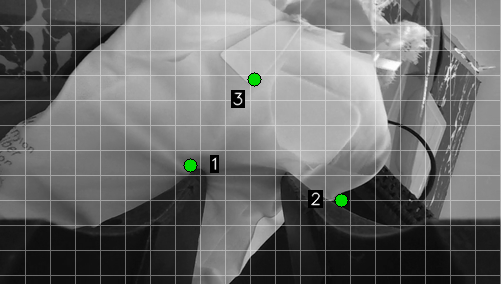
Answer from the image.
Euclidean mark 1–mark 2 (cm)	9.8
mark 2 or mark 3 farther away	mark 2
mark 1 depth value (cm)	13.4
